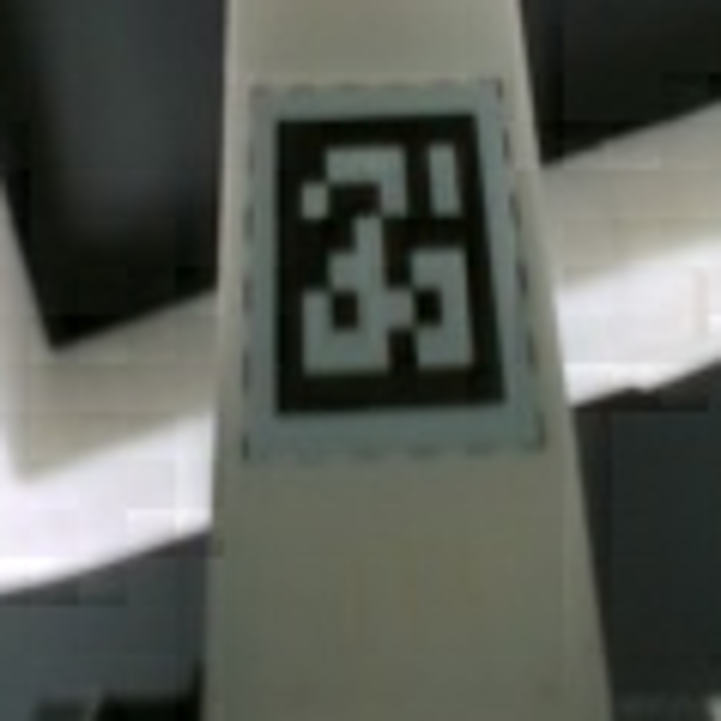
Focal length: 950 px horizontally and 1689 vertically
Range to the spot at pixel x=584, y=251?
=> about 22.8 centimeters
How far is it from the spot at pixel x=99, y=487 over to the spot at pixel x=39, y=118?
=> about 5.5 centimeters
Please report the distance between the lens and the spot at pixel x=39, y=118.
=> about 23.9 centimeters
